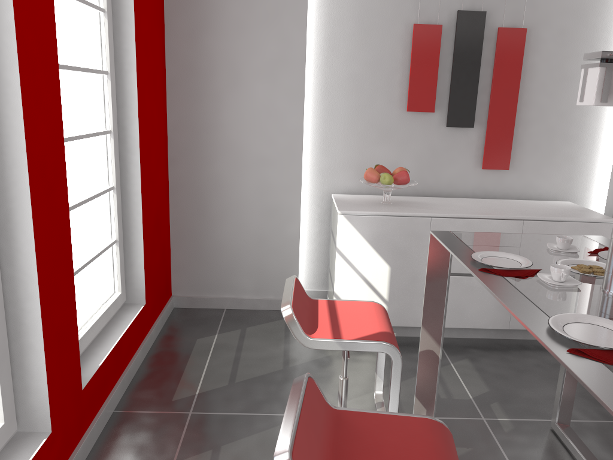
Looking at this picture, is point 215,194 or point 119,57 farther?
point 215,194

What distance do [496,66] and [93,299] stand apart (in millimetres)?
3074

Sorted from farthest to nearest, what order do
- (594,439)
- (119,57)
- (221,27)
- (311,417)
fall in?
(221,27) → (119,57) → (594,439) → (311,417)

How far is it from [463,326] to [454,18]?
7.08ft

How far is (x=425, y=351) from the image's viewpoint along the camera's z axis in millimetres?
2550

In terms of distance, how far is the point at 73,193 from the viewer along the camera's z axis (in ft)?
8.07

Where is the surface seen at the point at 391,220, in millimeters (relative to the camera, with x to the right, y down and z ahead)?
(544, -60, 3407)

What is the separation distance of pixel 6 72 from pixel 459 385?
267 centimetres

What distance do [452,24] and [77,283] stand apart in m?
3.01

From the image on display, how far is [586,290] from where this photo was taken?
171cm

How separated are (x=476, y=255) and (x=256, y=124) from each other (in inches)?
84.2

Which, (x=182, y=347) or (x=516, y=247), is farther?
(x=182, y=347)

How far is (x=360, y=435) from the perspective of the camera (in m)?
1.35

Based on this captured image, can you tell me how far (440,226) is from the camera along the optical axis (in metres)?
3.42

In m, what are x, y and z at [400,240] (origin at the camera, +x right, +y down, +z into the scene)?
(0.61, 0.07, 3.44)

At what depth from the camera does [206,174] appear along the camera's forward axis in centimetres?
379

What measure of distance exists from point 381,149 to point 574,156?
1.46 meters

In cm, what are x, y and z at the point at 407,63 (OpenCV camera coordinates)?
(73, -120, 383)

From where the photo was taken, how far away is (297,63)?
3618 millimetres

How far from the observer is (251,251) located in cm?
393

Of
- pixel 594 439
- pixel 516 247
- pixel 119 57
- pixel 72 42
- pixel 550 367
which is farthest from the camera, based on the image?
pixel 550 367

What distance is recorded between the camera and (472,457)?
2.43 m

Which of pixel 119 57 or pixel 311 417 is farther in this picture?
pixel 119 57
